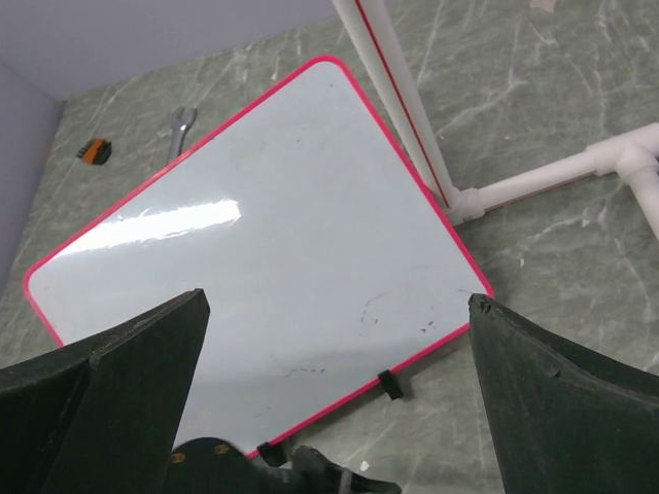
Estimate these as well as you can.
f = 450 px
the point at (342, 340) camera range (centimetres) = 44.9
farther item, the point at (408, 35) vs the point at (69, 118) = point at (69, 118)
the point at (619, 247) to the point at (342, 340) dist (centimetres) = 28.8
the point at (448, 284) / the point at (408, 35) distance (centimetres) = 39.1
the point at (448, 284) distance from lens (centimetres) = 42.7
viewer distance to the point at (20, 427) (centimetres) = 6.9
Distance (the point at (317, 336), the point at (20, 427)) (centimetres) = 39.0
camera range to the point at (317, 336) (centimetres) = 45.3
